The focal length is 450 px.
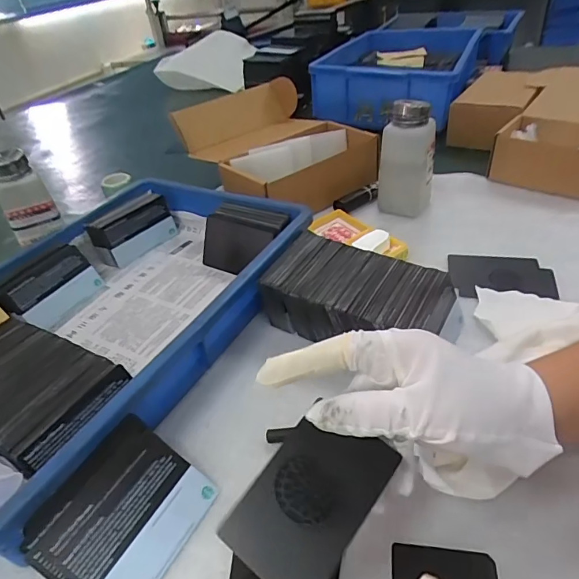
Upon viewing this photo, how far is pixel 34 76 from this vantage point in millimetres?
1605

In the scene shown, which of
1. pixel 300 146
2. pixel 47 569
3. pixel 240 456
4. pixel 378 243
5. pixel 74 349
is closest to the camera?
pixel 47 569

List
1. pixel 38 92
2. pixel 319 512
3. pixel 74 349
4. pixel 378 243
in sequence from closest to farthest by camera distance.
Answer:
1. pixel 319 512
2. pixel 74 349
3. pixel 378 243
4. pixel 38 92

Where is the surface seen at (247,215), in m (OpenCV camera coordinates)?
(-0.043, -0.076, 0.459)

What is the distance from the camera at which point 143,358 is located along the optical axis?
1.291 ft

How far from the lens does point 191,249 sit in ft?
1.69

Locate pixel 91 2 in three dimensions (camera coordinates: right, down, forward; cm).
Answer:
(-85.5, -124.1, 192.6)

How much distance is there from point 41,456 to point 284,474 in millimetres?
162

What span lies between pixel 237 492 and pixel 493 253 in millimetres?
343

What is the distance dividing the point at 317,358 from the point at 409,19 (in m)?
0.94

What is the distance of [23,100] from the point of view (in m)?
1.57

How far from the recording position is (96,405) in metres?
0.31

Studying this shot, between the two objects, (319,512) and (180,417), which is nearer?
(319,512)

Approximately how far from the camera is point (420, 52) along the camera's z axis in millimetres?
859

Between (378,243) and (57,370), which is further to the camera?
(378,243)

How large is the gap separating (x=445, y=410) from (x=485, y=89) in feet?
1.96

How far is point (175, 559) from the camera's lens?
0.27 m

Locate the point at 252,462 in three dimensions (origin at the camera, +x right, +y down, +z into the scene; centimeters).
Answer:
(-2.5, 11.9, 30.8)

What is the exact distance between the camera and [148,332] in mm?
416

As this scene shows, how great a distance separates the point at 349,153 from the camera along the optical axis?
1.779 feet

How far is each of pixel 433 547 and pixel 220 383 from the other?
192 millimetres

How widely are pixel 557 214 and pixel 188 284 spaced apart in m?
0.41

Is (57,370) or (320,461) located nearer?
(320,461)
